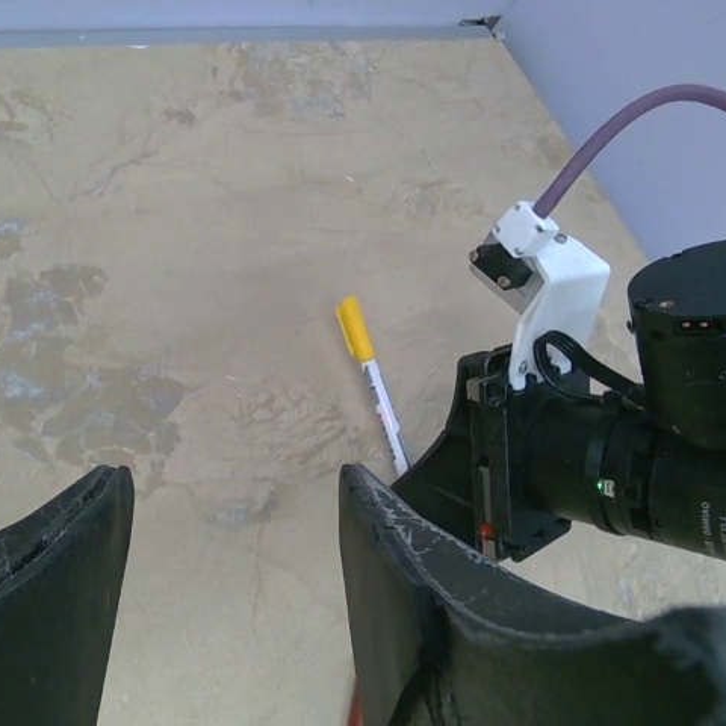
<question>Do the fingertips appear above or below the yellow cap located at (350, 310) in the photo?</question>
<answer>In the photo, the fingertips are below the yellow cap located at (350, 310).</answer>
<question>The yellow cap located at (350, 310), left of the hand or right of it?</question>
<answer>From what I can see, right.</answer>
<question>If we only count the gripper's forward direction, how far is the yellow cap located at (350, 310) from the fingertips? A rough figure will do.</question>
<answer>Around 9 inches forward.</answer>
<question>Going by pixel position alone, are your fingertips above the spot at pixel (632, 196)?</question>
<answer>No.</answer>
